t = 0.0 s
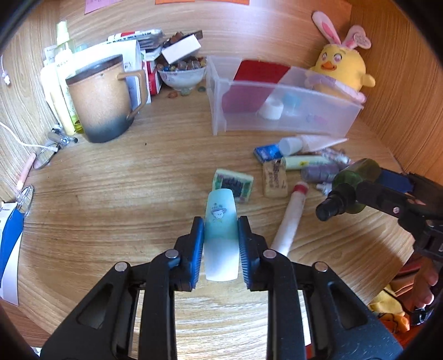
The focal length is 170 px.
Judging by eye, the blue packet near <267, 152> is one hundred ninety-four millimetres from the camera.
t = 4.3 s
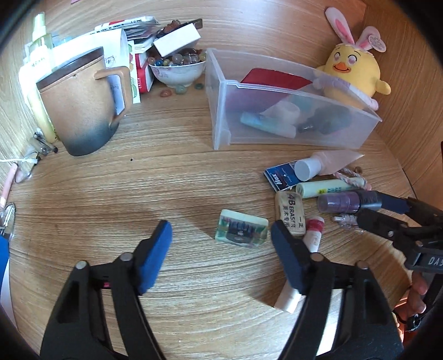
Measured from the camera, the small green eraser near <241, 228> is one hundred nine millimetres away.
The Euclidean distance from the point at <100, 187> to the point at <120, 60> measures one hundred fifty-seven millimetres.
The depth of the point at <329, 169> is one hundred sixty millimetres.
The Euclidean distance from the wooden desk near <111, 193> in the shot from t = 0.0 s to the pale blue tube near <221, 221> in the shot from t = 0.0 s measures one hundred twenty-five millimetres.
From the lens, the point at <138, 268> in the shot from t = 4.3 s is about sixty-four millimetres away.
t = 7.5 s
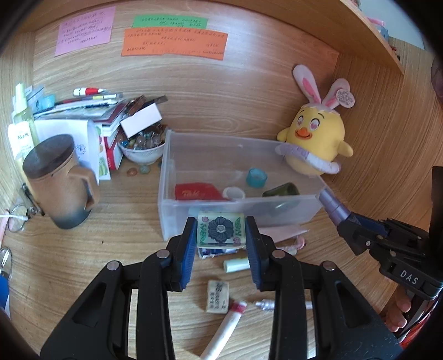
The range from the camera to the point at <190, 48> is two hundred fifty-seven millimetres.
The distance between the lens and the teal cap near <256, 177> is three hundred twenty-two millimetres.
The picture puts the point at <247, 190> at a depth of three hundred thirteen millimetres.
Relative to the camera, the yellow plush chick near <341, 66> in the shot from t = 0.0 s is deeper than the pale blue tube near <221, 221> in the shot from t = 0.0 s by one hundred thirty-seven millimetres.
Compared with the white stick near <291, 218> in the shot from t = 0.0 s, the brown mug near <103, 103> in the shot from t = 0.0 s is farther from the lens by twenty-five millimetres.
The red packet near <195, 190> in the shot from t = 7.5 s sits two hundred thirteen millimetres from the camera.
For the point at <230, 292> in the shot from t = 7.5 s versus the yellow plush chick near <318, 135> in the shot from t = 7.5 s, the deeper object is the yellow plush chick near <318, 135> in the shot from t = 7.5 s.
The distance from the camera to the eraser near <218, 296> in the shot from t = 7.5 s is one hundred fifty-five millimetres.
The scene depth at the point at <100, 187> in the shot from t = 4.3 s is one hundred thirty-eight millimetres.
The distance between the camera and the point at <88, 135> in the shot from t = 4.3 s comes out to one hundred forty-one millimetres.
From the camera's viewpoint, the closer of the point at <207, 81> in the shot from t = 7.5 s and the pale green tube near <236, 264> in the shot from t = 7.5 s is the pale green tube near <236, 264> in the shot from t = 7.5 s.
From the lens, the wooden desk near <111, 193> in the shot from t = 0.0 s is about one hundred fifty-three millimetres away.
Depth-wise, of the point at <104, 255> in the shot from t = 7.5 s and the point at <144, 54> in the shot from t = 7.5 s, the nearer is the point at <104, 255> in the shot from t = 7.5 s.
